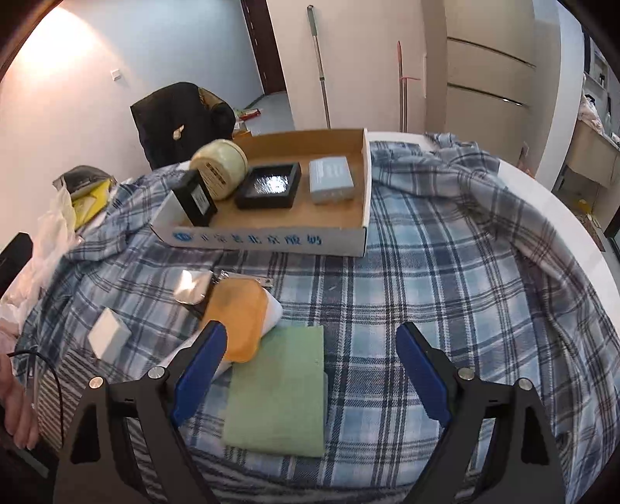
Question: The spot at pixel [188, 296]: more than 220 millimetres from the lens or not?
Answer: no

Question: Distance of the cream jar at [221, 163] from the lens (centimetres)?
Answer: approx. 24.4 centimetres

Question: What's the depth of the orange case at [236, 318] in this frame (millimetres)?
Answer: approx. 150 millimetres

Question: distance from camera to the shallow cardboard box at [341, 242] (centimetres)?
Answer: approx. 19.7 centimetres

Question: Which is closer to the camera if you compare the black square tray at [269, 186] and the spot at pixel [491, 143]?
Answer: the black square tray at [269, 186]

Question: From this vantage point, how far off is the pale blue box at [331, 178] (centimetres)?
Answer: approx. 25.1 centimetres

